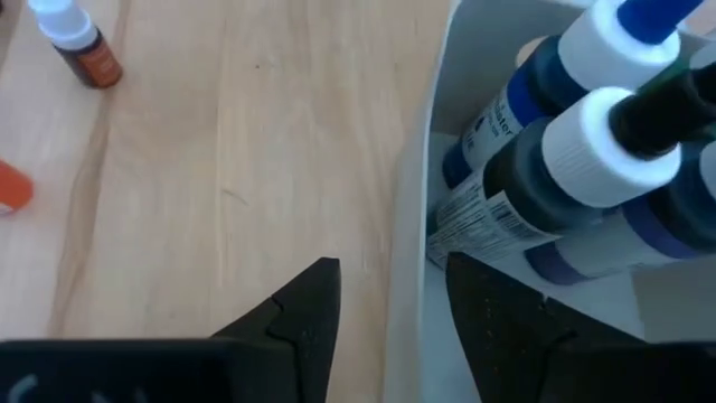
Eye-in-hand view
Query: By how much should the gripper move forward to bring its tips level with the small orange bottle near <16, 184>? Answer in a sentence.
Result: The along-axis distance from the fingertips to the small orange bottle near <16, 184> works out to 3.5 centimetres.
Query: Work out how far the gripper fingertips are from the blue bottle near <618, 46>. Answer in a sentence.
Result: Distance from the claw tips to the blue bottle near <618, 46> is estimated at 8.5 centimetres.
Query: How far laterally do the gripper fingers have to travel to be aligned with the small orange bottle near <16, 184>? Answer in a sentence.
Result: The left/right displacement of the small orange bottle near <16, 184> relative to the tool tip is 14.2 centimetres left.
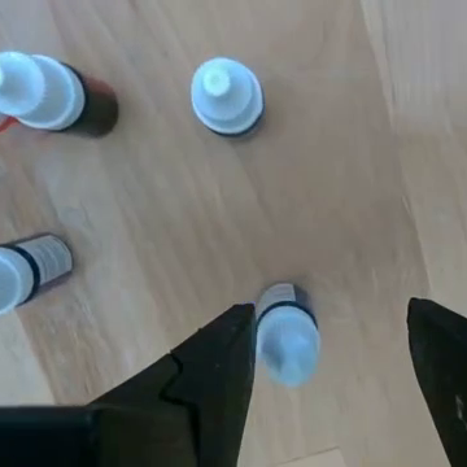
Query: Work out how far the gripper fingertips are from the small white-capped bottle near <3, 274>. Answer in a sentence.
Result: Distance from the claw tips to the small white-capped bottle near <3, 274> is estimated at 8.6 centimetres.
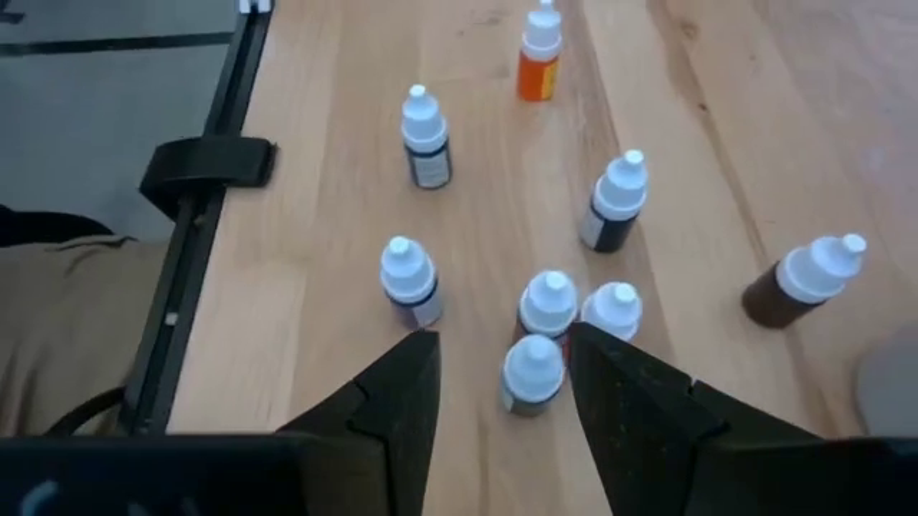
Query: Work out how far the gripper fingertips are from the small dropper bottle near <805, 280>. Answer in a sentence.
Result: Distance from the claw tips to the small dropper bottle near <805, 280> is estimated at 10.6 centimetres.
